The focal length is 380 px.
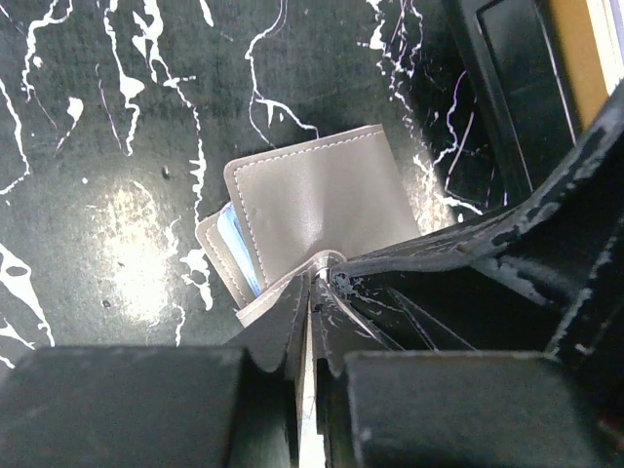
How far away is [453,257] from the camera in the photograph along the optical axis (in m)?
0.08

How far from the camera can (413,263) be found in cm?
9.9

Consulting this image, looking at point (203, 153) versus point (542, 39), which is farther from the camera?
point (203, 153)

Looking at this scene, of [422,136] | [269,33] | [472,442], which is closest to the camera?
[472,442]

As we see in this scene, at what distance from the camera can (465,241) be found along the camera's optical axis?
0.08 m

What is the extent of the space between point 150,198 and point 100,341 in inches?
2.50

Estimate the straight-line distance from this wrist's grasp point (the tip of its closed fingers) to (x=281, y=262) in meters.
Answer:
0.01

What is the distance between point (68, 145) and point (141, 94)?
0.108ft

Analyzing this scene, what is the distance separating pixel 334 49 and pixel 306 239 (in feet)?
0.25

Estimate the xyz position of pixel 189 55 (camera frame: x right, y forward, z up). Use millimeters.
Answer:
(-46, 141, 68)

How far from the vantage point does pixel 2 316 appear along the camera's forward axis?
0.15 m

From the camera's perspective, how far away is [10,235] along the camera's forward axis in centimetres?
14.1

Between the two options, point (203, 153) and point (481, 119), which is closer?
point (203, 153)

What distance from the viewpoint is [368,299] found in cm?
13.1

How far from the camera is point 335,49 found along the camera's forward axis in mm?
152

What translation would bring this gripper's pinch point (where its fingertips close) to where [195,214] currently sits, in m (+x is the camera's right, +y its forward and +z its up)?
(-0.046, 0.004, 0.028)

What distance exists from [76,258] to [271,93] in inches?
3.95

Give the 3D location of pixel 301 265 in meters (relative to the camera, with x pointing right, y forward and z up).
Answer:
(-0.005, 0.151, -0.011)

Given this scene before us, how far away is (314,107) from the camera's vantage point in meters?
0.15

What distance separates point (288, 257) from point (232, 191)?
0.109 ft

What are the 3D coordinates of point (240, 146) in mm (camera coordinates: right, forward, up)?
(-29, 152, 36)

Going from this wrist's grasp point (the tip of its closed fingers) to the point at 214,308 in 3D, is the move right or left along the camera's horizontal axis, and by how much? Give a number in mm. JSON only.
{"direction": "left", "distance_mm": 41}

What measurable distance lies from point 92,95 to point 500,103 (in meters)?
0.15

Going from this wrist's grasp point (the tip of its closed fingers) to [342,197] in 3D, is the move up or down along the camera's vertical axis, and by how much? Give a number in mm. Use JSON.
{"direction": "up", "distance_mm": 35}

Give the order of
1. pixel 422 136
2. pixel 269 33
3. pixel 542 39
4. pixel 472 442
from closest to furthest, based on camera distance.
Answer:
pixel 472 442, pixel 542 39, pixel 269 33, pixel 422 136

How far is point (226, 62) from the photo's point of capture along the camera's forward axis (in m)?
0.14
